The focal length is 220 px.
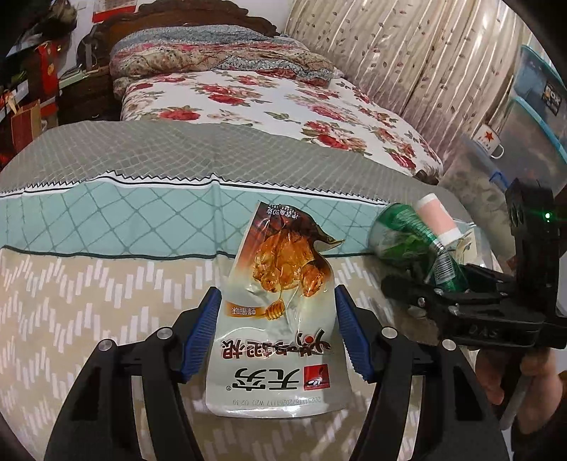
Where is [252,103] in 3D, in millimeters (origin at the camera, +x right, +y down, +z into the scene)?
(-84, -440, 608)

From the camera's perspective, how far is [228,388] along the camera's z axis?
76 millimetres

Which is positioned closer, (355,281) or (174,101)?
(355,281)

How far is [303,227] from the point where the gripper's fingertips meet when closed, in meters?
0.044

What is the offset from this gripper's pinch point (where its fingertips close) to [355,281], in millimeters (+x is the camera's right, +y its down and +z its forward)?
(68, 2, 49)

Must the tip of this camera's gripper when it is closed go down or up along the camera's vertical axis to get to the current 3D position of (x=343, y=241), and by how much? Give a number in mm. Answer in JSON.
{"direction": "up", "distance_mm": 33}

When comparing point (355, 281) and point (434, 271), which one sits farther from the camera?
point (355, 281)

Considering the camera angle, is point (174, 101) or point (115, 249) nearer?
point (115, 249)

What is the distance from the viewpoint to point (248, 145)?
276 mm

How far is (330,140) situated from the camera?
0.557m

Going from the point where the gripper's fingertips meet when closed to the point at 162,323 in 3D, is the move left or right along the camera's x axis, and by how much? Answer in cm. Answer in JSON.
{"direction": "left", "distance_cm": 7.0}

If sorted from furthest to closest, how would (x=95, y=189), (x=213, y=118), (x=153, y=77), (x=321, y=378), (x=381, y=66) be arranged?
(x=381, y=66), (x=153, y=77), (x=213, y=118), (x=95, y=189), (x=321, y=378)

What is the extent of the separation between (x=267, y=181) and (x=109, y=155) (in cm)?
19.6

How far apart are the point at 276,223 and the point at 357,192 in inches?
7.69

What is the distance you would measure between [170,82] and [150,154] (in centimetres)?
73.1

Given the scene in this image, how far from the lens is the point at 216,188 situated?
0.199m

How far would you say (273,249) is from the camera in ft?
0.410

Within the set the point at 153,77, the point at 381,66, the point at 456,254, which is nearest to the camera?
the point at 456,254

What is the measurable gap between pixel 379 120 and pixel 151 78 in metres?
1.157

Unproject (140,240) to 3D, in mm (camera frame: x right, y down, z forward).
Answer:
(-102, 1, 139)

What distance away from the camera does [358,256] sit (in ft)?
0.659

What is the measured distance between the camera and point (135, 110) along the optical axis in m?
0.431

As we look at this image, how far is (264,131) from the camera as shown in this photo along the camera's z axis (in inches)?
18.92

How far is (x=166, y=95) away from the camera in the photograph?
51.9 cm

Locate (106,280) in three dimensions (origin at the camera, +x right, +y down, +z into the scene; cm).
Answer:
(-11.5, 2.8, 11.1)

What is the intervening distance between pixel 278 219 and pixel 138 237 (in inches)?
4.16

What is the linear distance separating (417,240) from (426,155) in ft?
3.583
